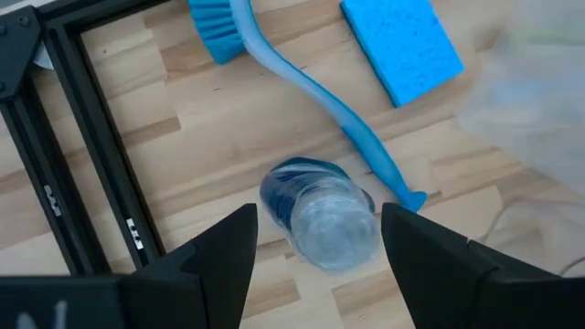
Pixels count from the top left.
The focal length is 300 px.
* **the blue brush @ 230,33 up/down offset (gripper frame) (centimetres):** up: 7.6
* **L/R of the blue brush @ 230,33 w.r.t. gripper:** left
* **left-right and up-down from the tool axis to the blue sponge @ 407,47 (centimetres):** right: 8.3, up: 6.6
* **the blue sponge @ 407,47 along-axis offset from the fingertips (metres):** 0.170
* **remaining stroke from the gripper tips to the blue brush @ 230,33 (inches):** 6.3
